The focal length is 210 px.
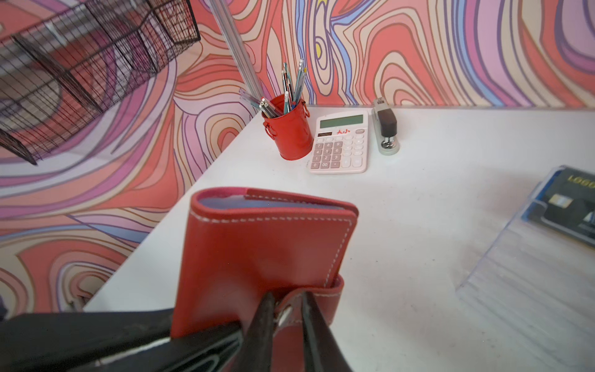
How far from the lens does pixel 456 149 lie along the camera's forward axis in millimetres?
371

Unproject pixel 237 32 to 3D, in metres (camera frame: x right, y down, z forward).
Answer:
(-0.146, -0.443, 0.644)

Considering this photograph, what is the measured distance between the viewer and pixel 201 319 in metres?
0.084

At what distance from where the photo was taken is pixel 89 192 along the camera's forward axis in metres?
0.472

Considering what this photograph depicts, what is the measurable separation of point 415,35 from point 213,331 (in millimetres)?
557

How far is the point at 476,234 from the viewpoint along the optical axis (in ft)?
0.919

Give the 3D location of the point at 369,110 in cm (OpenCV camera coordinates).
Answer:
(21.2, -17.5, 52.1)

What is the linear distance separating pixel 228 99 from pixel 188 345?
0.708 m

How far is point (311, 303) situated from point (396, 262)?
263 mm

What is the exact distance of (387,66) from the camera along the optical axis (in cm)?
48.3

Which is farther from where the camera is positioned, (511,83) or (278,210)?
(511,83)

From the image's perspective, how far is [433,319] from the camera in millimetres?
243

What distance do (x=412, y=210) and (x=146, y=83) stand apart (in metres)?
0.634

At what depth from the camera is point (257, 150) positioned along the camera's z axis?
1.946 feet

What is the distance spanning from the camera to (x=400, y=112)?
482 millimetres

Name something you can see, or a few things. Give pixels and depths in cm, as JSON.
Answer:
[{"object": "snap tab strap", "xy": [327, 303], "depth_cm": 10.8}, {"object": "card holder", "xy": [263, 251], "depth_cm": 8.0}]

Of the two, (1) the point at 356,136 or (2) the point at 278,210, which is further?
(1) the point at 356,136

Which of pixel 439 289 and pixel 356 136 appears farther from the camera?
pixel 356 136
